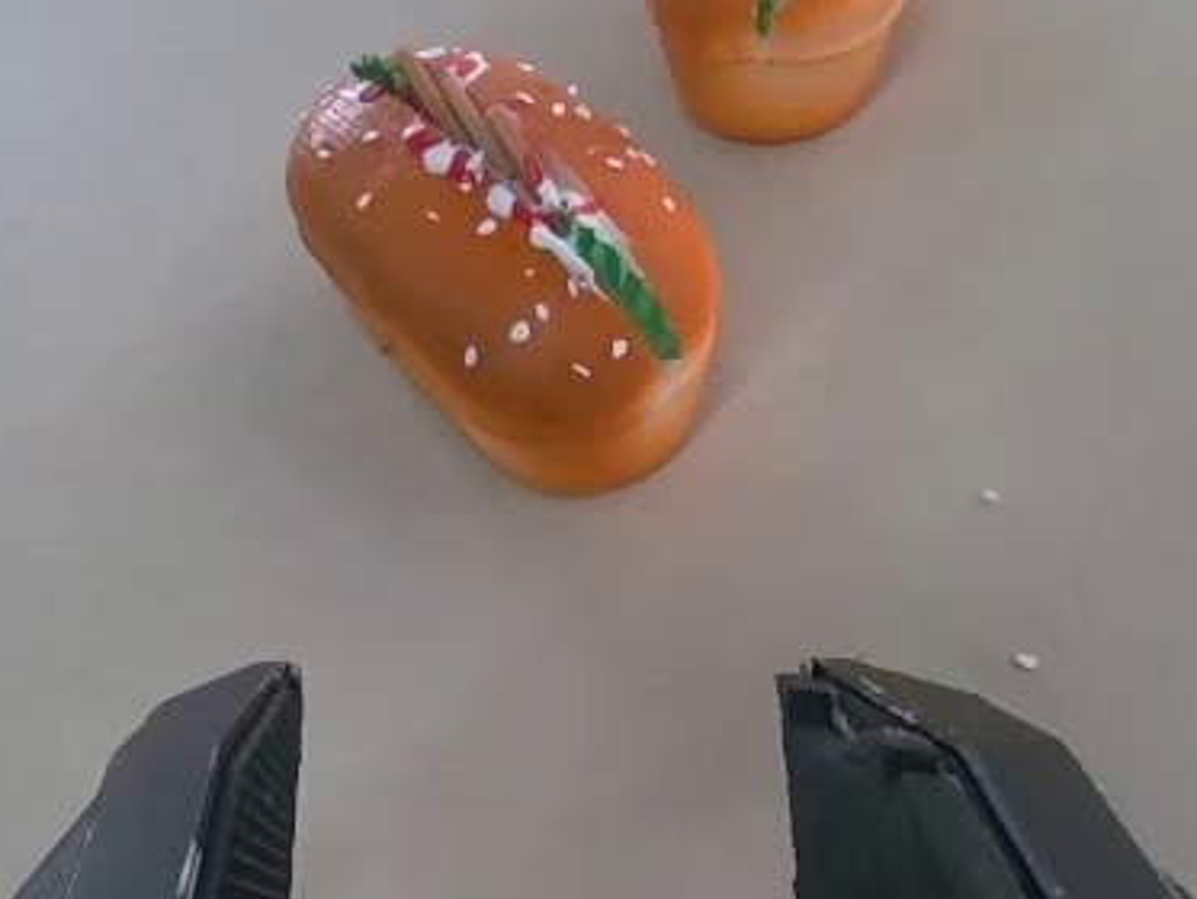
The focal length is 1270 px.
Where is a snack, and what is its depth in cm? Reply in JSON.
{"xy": [508, 242], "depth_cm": 19.2}
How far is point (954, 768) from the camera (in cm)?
7.3
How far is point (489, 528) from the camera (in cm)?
21.8
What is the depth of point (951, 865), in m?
0.067
